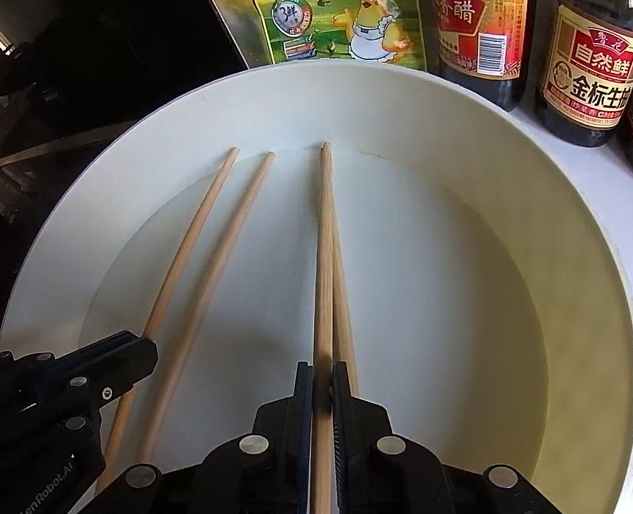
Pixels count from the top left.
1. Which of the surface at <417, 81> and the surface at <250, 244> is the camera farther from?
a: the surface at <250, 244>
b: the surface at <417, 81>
a: the surface at <250, 244>
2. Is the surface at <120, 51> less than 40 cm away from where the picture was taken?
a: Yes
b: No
a: Yes
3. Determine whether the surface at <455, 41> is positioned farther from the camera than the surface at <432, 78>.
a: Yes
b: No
a: Yes
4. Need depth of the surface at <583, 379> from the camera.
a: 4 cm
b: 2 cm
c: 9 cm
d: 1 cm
c: 9 cm
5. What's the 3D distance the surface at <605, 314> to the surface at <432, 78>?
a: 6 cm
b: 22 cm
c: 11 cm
c: 11 cm
